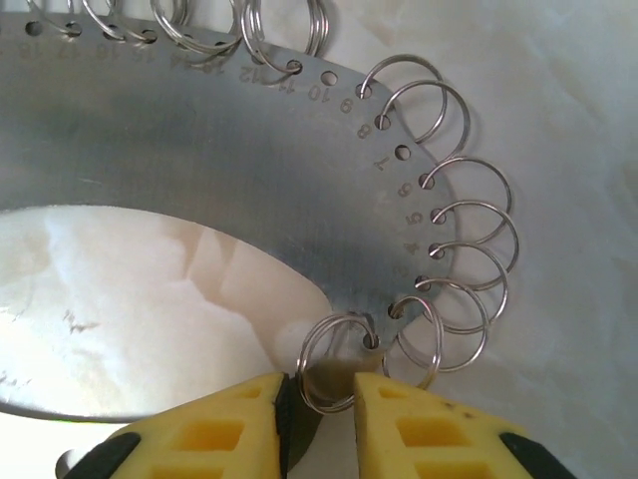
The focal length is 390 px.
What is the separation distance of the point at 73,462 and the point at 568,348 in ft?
0.419

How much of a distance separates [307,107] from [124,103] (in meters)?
0.049

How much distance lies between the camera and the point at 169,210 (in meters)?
0.100

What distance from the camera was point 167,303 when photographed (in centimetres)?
9.8

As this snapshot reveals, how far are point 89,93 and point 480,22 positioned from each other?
0.112 metres

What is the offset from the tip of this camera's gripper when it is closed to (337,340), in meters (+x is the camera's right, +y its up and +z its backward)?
(0.004, 0.011, -0.006)

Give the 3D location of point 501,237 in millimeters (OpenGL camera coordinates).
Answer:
(50, 2, -106)

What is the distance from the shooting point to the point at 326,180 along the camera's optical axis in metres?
0.104

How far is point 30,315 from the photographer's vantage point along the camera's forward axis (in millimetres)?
95

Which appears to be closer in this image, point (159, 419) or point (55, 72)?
point (159, 419)

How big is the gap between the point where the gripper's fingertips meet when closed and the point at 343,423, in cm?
1.2

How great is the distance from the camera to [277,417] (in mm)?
73

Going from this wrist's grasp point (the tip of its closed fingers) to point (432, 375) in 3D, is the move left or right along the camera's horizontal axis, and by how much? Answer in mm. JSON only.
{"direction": "right", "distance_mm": 28}

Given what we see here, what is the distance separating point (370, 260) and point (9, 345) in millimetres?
91

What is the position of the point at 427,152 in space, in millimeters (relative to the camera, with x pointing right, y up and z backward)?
(30, 25, -108)

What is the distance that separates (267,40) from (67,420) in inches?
4.34

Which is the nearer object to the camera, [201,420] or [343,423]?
[201,420]

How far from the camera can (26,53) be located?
0.103 metres

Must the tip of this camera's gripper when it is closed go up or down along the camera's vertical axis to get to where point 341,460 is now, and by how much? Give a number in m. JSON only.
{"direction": "down", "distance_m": 0.018}

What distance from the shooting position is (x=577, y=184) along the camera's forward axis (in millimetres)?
110

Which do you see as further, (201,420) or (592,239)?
(592,239)

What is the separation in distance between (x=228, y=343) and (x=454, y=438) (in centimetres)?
5.6

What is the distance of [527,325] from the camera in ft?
0.341

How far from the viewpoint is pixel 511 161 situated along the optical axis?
109 mm

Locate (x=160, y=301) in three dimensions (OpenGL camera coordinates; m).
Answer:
(-0.040, -0.015, -0.098)
